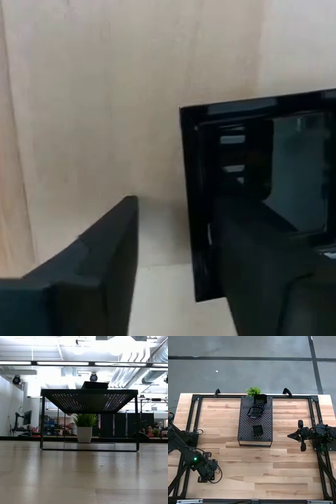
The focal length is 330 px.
Compute the lateral displacement of the square glossy black mini plate at pixel 299,170 from the center of the fingertips. Answer in a sentence.
The side offset from the fingertips to the square glossy black mini plate at pixel 299,170 works out to 3.8 centimetres right.
